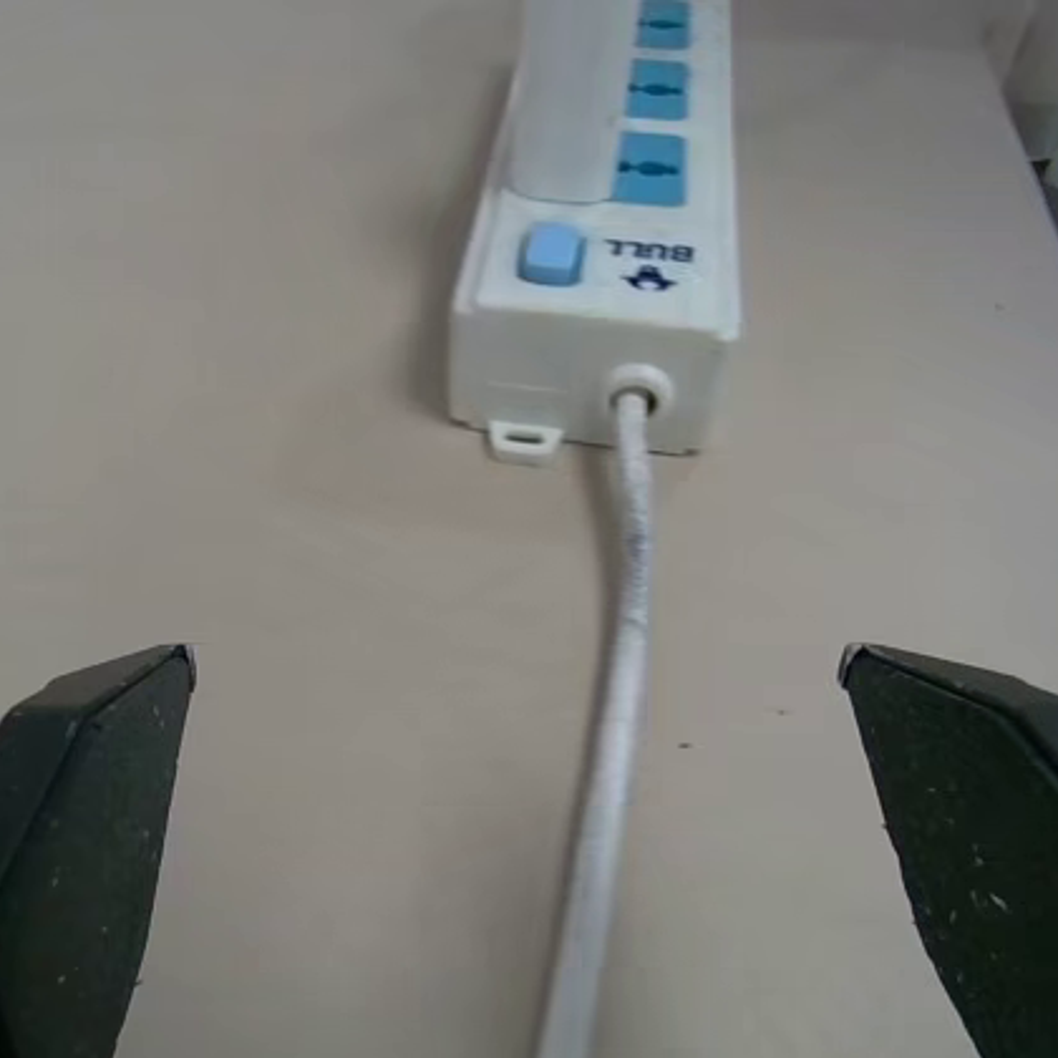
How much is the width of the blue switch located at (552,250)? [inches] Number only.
0.5
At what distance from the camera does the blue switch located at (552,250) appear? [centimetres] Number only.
19.6
